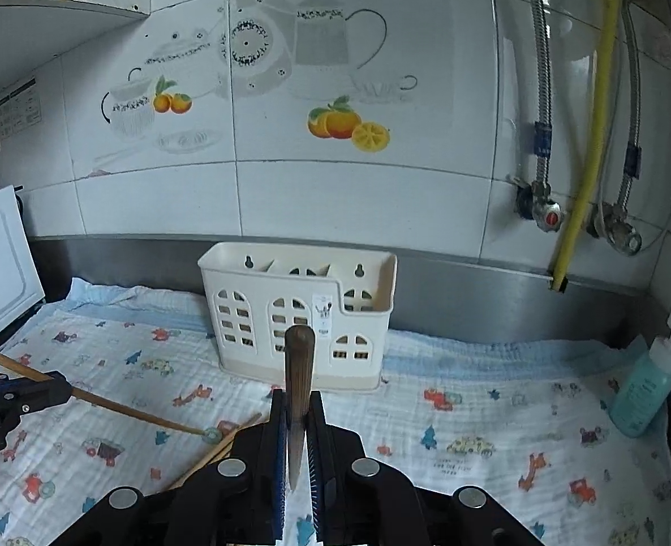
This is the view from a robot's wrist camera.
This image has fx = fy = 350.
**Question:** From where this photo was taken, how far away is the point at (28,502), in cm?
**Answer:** around 17.8 centimetres

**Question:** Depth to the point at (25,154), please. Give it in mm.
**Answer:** around 464 millimetres

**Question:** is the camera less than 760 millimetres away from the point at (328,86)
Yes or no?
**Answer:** yes

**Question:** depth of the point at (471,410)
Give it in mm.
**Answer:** around 348 millimetres

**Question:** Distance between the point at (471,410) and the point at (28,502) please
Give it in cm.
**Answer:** around 48.5 centimetres

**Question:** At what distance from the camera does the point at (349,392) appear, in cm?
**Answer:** around 37.0 centimetres

